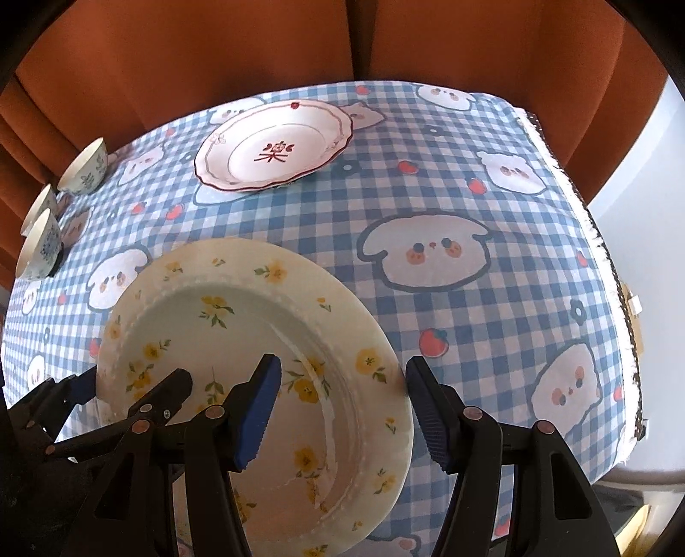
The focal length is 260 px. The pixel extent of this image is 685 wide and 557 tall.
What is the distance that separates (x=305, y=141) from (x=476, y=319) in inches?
9.77

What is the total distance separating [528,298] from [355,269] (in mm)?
152

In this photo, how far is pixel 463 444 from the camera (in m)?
0.062

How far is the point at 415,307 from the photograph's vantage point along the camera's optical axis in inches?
7.34

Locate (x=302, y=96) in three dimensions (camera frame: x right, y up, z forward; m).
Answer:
(-0.056, 0.290, 0.304)

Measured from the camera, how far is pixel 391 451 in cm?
9.6

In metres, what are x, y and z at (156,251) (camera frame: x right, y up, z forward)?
(-0.186, 0.043, 0.217)

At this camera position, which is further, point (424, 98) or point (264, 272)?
point (424, 98)

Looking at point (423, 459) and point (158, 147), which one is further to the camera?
point (158, 147)

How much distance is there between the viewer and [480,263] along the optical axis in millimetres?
198

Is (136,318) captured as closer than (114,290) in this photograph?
Yes

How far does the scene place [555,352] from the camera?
0.165 meters

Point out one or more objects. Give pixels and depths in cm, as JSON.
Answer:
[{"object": "table", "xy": [449, 194], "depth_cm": 22.8}]

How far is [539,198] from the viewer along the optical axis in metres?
0.228

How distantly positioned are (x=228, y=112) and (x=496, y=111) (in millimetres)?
427

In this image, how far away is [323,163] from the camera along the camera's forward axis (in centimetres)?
20.3

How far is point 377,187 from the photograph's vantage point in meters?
0.233

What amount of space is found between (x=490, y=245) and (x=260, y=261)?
0.191 metres
